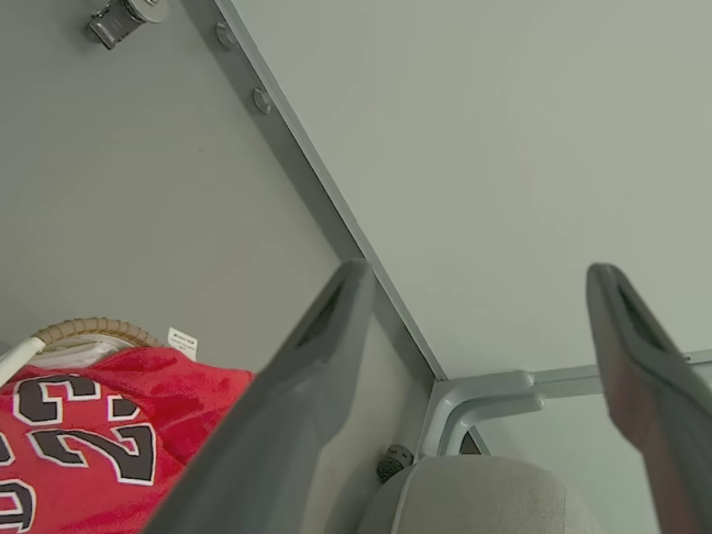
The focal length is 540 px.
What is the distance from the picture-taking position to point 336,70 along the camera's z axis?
669 mm

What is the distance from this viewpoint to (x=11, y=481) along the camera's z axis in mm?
307

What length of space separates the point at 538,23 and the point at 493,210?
0.829 feet

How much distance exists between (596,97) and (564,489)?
49.6cm

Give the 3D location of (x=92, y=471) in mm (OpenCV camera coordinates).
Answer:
(-150, 118, 344)

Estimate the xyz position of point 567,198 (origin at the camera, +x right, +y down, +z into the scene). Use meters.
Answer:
(0.278, -0.092, 0.669)

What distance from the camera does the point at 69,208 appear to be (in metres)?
0.550

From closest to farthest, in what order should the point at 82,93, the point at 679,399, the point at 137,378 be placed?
the point at 679,399, the point at 137,378, the point at 82,93

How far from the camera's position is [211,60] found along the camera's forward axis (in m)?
0.736

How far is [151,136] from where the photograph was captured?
2.093 feet

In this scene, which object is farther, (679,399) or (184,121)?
(184,121)

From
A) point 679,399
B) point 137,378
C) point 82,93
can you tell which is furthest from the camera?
point 82,93

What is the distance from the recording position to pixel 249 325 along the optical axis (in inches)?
28.00

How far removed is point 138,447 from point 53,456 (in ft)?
0.188

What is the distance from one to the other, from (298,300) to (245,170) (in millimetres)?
192

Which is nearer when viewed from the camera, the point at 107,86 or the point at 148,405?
the point at 148,405

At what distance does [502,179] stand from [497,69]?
146 millimetres

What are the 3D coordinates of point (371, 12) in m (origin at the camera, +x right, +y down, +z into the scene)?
(0.019, -0.292, 0.610)

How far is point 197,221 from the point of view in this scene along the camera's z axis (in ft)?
2.200

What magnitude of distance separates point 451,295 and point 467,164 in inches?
9.36

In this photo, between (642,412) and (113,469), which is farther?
(113,469)

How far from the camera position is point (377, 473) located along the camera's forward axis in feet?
2.898

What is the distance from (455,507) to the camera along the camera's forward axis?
0.670 m
